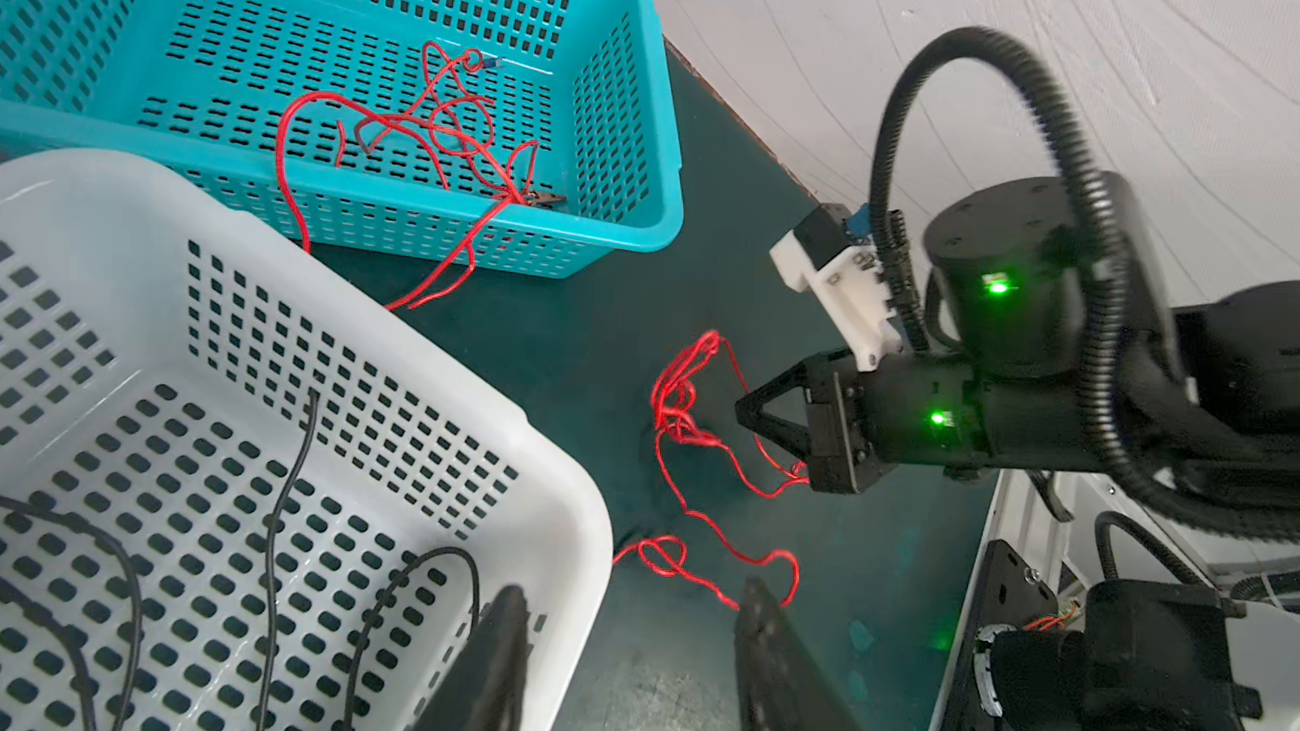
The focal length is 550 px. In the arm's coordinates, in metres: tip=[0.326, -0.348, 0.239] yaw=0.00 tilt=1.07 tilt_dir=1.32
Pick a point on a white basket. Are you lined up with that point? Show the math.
White basket: at (102, 331)
Where the gripper would land if lowered vertically: (447, 648)
Gap right in the picture ≈ -0.169 m
Gap up in the picture ≈ 0.110 m
Picture right, in the arm's axes = (cos(yaw), sin(yaw)) = (cos(0.00), sin(0.00)) = (1.000, 0.000)
Picture up, in the arm's axes = (-sin(yaw), cos(yaw)) = (0.000, 1.000)
Move = gap right · picture right + gap up · picture up = -0.169 · (1.000, 0.000) + 0.110 · (0.000, 1.000) = (-0.169, 0.110) m
Target = tip + move = (0.326, -0.348) + (-0.169, 0.110) = (0.157, -0.238) m
Distance to move = √((-0.169)² + 0.110²) = 0.202 m
Lined up (within 0.02 m)? 0.202 ≥ 0.02, so no
